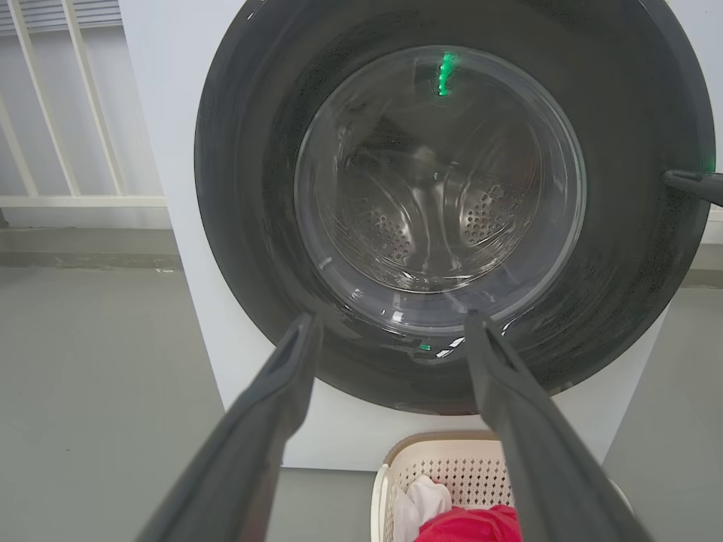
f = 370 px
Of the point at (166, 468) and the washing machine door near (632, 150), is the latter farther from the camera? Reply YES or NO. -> NO
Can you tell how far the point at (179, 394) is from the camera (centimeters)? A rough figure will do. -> 83 centimeters
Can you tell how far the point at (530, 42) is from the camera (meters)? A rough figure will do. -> 0.30 meters
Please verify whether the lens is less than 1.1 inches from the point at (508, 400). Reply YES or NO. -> NO
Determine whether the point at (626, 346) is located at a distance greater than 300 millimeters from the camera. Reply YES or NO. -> YES
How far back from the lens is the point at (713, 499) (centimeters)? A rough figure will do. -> 51 centimeters
